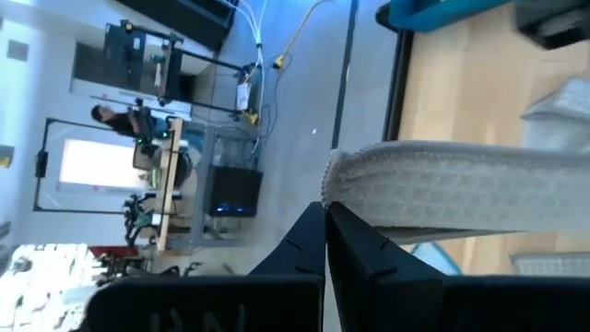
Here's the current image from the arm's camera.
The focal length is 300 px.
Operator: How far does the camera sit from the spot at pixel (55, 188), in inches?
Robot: 133.5in.
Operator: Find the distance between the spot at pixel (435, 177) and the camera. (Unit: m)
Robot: 0.128m.
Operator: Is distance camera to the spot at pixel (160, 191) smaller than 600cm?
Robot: Yes.
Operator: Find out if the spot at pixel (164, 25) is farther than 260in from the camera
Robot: No.
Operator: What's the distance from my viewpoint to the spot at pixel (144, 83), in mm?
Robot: 2899mm.
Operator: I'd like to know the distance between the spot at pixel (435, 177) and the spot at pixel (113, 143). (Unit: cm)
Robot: 423.0cm.
